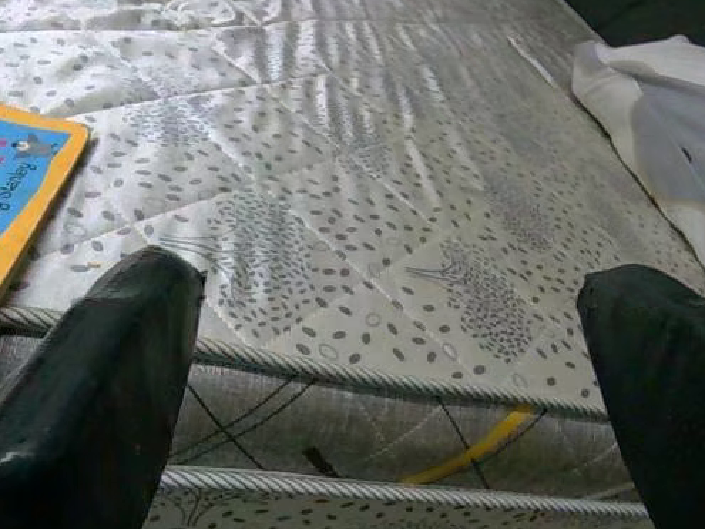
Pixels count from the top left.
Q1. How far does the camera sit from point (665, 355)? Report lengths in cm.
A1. Depth: 7.7 centimeters.

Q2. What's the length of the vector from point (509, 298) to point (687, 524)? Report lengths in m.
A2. About 0.349 meters, straight-line.

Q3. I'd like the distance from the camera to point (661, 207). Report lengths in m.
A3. Depth: 0.690 meters.

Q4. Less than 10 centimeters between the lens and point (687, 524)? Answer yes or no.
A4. yes

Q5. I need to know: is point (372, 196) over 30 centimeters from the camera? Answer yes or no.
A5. yes

